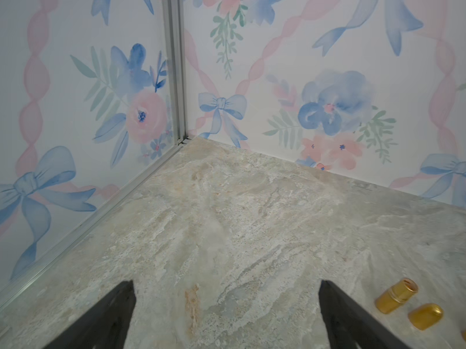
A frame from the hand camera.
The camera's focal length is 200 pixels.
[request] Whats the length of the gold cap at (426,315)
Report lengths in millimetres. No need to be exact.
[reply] around 39 millimeters
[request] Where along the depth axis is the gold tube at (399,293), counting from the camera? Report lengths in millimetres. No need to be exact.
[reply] The camera is 237 millimeters from the gold tube at (399,293).
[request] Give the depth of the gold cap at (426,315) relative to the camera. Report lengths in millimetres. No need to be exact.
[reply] Approximately 240 millimeters.
